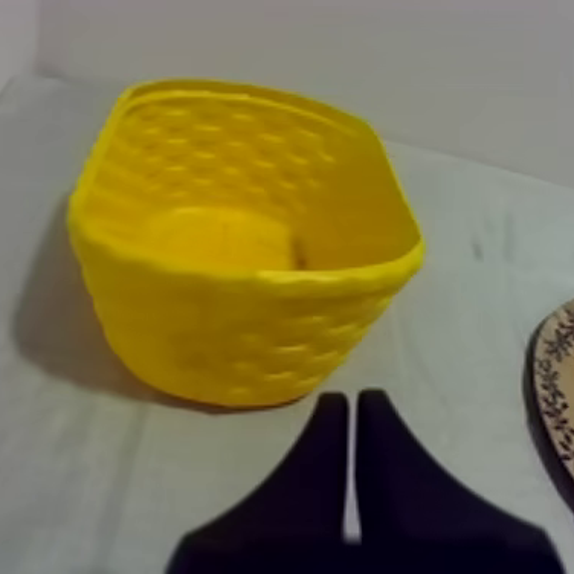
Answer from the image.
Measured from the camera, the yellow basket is 45.9 centimeters away.
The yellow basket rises 11.3 centimeters from the tabletop.
